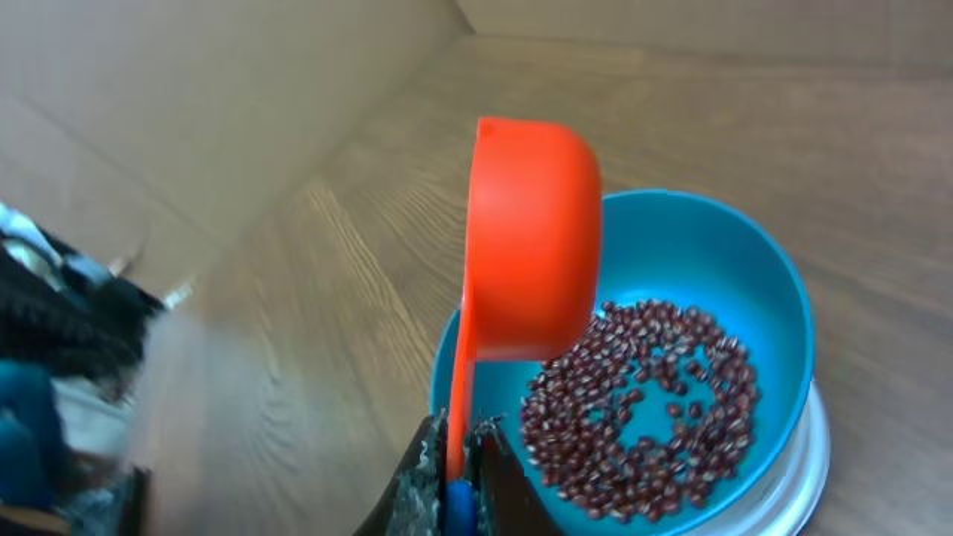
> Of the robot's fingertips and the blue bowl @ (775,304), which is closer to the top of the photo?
The blue bowl @ (775,304) is nearer the top of the photo than the robot's fingertips.
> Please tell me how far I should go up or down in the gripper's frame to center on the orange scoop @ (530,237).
It's 0.037 m up in the gripper's frame.
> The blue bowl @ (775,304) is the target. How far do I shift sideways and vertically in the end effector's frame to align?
Move the gripper 0.126 m right and 0.027 m down.
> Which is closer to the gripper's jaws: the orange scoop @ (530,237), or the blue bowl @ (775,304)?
It's the orange scoop that's closer.
